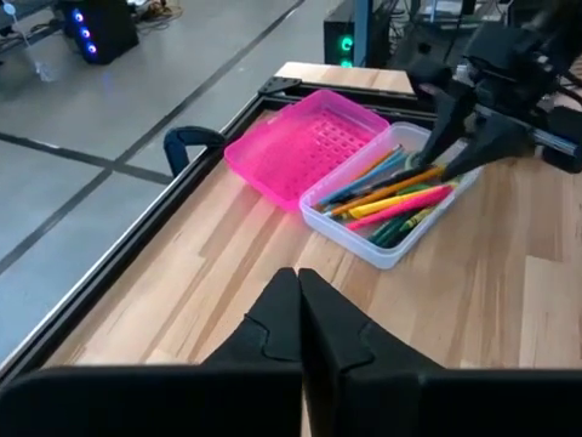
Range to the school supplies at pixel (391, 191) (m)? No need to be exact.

about 0.5 m

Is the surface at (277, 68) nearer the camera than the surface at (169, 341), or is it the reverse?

the surface at (169, 341)

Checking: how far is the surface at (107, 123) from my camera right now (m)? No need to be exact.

about 2.4 m

